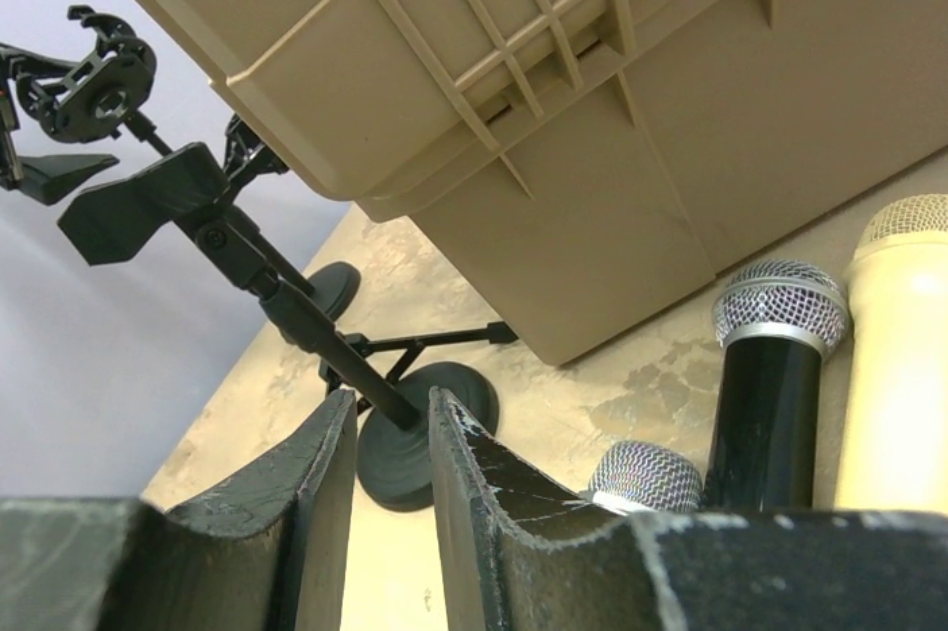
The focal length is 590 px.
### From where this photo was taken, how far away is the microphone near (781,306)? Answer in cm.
24.2

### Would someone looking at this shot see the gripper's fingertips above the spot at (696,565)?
yes

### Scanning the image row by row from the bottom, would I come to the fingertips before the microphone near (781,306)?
yes

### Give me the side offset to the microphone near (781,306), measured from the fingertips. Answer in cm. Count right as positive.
+16.3

